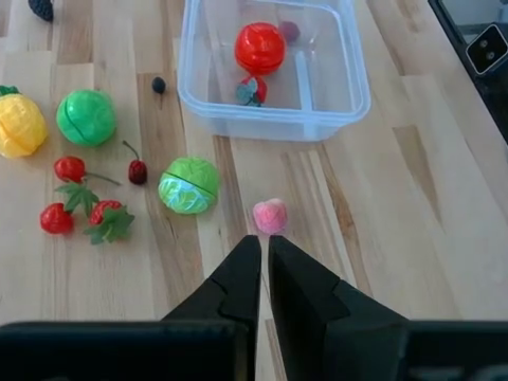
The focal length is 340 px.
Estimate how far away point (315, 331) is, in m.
0.06
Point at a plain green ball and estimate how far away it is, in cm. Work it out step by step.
Location: (86, 114)
Endpoints: (86, 90), (86, 145)
Apparent size = 145 - 90 = 55 px
Real size ≈ 4.9 cm
Depth = focal length × real size / apparent size = 340 × 4.9 / 55 = 30.3 cm
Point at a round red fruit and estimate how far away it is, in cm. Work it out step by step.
Location: (56, 218)
Endpoints: (57, 203), (57, 234)
Apparent size = 234 - 203 = 31 px
Real size ≈ 2.6 cm
Depth = focal length × real size / apparent size = 340 × 2.6 / 31 = 28.5 cm
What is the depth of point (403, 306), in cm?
30.4
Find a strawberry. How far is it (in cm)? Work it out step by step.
Location: (112, 220)
Endpoints: (102, 243), (118, 202)
Apparent size = √((118 - 102)² + (243 - 202)²) = 44 px
Real size ≈ 3.6 cm
Depth = focal length × real size / apparent size = 340 × 3.6 / 44 = 27.8 cm
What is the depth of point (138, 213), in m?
0.31
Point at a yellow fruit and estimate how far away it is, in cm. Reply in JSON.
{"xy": [14, 122], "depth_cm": 28.9}
